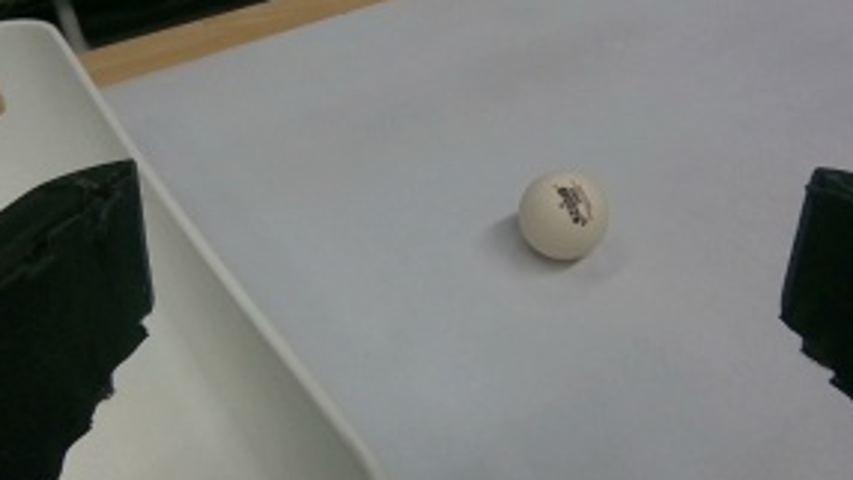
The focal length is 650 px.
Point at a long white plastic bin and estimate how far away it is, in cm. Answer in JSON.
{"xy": [219, 439], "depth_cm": 22.5}
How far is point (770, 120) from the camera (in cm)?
39.1
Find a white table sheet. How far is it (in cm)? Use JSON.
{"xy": [592, 392], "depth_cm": 24.4}
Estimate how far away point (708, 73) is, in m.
0.43
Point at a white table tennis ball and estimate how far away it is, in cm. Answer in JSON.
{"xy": [562, 201], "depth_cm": 27.7}
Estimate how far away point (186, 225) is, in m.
0.18
